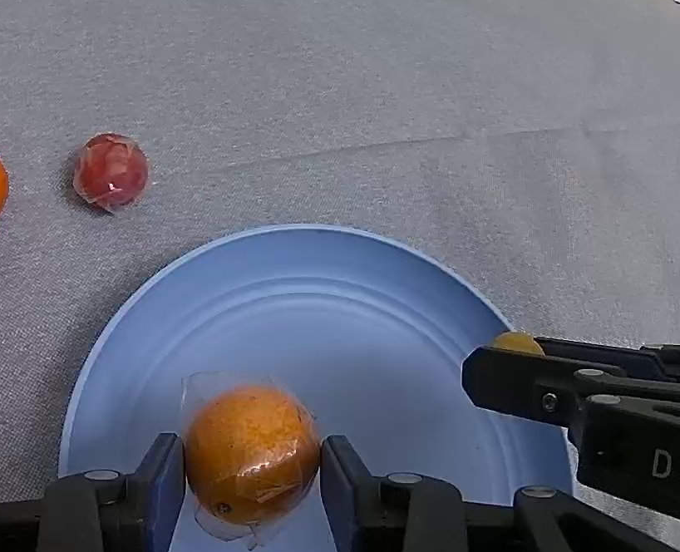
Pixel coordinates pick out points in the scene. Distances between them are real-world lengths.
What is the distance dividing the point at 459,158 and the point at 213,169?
14.2 centimetres

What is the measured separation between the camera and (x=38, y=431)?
193mm

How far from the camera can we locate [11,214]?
0.744 feet

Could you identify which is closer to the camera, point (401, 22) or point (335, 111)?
point (335, 111)

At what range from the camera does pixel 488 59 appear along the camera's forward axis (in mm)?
403

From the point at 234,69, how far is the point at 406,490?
0.263 metres

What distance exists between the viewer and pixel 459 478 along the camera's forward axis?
0.804ft

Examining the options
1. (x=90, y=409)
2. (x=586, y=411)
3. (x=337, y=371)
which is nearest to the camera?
(x=586, y=411)

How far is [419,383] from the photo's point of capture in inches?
10.17

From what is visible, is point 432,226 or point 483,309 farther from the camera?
point 432,226

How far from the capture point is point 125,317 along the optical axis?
0.199 meters

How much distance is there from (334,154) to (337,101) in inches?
1.47

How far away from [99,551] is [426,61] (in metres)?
0.358

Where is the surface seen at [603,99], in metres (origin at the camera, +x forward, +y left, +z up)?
(0.444, -0.211, 0.138)

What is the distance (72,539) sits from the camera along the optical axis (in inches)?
2.93

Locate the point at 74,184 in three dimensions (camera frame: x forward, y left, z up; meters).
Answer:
(0.234, 0.107, 0.038)

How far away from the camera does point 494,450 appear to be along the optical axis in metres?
0.255
